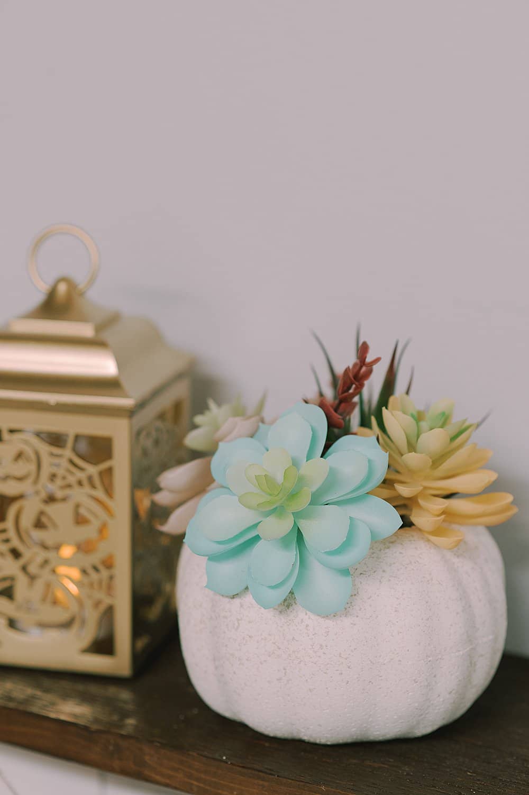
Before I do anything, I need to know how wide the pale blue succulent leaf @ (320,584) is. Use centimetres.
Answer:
Something like 3 centimetres.
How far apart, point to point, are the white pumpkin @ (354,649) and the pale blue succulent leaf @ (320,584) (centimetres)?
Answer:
~4 centimetres
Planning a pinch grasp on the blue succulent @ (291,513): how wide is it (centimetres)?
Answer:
It's about 10 centimetres across.
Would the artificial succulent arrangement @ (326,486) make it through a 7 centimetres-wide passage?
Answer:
no
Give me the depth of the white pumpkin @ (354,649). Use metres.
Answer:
0.59 metres from the camera.
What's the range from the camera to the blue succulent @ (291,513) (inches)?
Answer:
The blue succulent @ (291,513) sits about 23 inches away.
